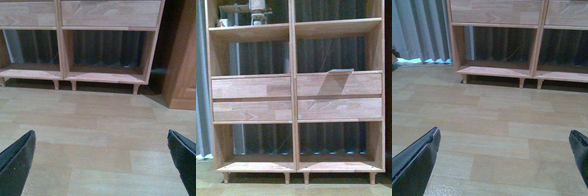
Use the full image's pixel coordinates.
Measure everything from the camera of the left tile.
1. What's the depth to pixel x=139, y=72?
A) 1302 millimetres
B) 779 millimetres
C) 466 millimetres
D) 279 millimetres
A
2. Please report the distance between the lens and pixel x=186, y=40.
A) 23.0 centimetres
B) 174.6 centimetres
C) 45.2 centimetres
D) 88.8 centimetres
D
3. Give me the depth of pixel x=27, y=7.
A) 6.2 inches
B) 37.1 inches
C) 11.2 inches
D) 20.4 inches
B
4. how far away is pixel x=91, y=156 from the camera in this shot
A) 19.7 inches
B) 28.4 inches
B
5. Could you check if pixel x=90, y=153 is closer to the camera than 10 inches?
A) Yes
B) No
B
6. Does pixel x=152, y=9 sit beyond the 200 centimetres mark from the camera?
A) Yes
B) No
B
